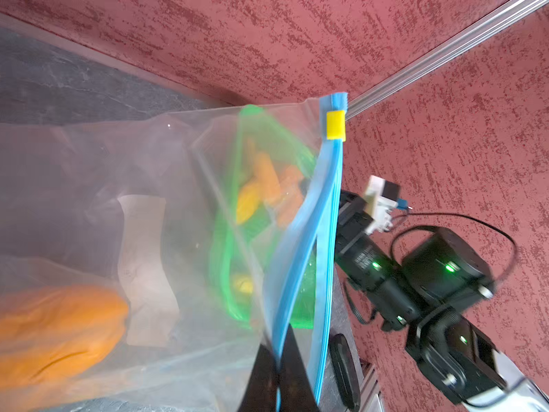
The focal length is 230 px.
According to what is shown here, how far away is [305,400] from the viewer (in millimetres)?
61

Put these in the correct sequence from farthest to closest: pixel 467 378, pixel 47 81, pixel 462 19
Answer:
pixel 462 19 > pixel 47 81 > pixel 467 378

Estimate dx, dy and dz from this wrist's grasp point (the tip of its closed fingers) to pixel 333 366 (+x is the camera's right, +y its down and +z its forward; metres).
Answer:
(0.141, 0.317, 0.469)

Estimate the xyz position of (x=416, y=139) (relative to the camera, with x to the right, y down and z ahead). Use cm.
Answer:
(38.7, -17.0, 62.5)

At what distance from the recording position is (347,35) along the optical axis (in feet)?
1.481

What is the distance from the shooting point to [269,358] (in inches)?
2.95

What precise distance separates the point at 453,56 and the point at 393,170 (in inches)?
11.33

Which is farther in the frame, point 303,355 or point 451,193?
point 451,193

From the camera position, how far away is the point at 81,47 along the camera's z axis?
34.1cm

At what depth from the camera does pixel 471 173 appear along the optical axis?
1.810 ft

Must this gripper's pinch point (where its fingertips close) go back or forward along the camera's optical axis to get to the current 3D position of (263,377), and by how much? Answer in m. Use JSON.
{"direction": "back", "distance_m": 0.028}

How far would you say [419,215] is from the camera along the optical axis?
24.48 inches

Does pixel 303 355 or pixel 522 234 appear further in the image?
pixel 522 234

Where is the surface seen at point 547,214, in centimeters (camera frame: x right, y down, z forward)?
(57.1, 1.7, 47.3)

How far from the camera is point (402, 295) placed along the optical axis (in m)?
0.265

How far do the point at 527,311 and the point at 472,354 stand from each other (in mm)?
430

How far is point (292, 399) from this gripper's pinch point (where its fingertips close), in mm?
34

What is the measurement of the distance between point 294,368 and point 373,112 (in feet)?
2.483

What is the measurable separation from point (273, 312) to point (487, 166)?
68.3 cm

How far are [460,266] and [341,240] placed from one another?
0.386ft

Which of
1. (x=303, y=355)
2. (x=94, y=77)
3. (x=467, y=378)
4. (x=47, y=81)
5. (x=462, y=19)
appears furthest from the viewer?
(x=462, y=19)

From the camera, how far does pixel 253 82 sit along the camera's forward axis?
1.679 ft

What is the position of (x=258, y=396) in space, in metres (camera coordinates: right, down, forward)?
(-0.004, 0.048, 0.063)

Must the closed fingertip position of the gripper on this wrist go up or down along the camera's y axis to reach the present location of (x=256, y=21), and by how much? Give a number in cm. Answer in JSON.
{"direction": "up", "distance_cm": 33.5}

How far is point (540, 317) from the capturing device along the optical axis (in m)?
0.483

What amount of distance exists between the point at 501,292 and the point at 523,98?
1.335ft
